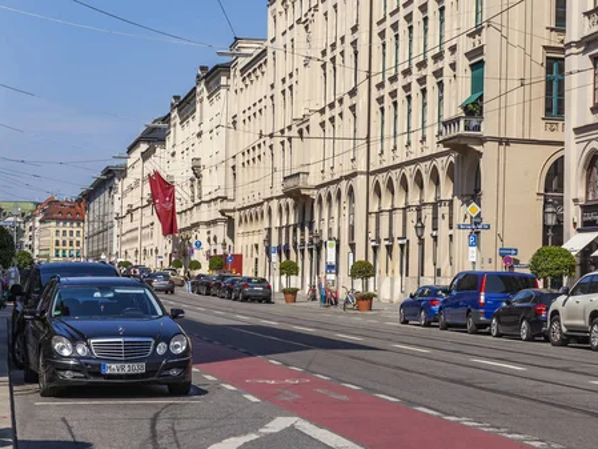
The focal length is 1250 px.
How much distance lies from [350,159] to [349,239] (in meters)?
4.56

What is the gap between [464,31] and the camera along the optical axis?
54275 millimetres

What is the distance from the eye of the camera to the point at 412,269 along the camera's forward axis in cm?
6084

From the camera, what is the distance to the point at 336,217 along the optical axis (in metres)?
74.6

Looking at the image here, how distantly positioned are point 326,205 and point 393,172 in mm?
13663

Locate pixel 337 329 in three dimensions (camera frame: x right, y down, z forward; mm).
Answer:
(1119, 3049, 36373)

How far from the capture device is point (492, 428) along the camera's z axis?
41.1 ft

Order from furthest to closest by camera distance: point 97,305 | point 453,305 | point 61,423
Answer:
1. point 453,305
2. point 97,305
3. point 61,423

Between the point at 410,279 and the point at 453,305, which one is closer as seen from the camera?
the point at 453,305

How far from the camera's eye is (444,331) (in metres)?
38.8

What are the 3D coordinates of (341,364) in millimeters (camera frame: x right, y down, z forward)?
(729, 2394, 21487)

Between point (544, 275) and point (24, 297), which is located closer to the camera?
point (24, 297)

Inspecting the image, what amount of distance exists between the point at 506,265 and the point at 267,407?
33.1 metres

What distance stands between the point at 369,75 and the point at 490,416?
184ft

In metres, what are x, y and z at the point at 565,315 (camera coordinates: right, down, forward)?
(6.41, 2.18, 30.30)

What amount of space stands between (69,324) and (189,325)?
831 inches

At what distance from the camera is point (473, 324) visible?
36.7 meters

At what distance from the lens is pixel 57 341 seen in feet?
49.4

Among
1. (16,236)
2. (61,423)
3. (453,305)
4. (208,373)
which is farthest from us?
(16,236)

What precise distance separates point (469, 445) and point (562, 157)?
43.8 m

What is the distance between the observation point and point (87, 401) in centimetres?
1515

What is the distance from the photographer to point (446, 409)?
46.8ft

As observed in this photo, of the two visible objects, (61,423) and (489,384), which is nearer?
(61,423)
